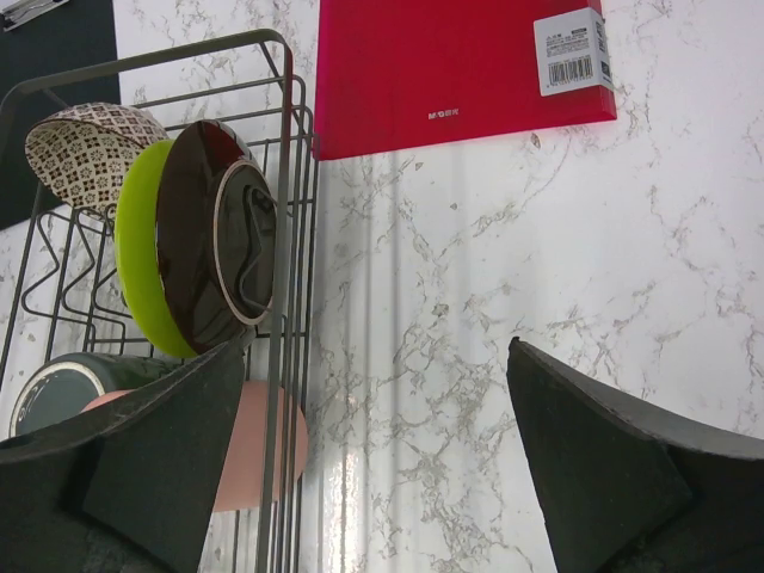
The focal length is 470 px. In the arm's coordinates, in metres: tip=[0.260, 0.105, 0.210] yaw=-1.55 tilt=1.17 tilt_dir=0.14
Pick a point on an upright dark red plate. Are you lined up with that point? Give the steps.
Upright dark red plate: pixel (197, 239)
Where the gripper would land if lowered straight down: (455, 391)
Offset right in the picture ≈ -0.123 m
Offset up in the picture ≈ 0.080 m
Picture right, in the arm's axes = (cos(yaw), sin(yaw)) = (cos(-1.55), sin(-1.55)) = (0.021, -1.000)
Picture up, in the arm's axes = (-sin(yaw), cos(yaw)) = (1.000, 0.021)
Move = offset right · picture right + offset up · picture up = -0.123 · (0.021, -1.000) + 0.080 · (1.000, 0.021) = (0.077, 0.125) m
New position = tip + move = (0.260, 0.105) + (0.077, 0.125) = (0.337, 0.230) m
Length of the move = √(0.077² + 0.125²) = 0.147 m
Lined up (within 0.02 m)? 0.147 ≥ 0.02, so no
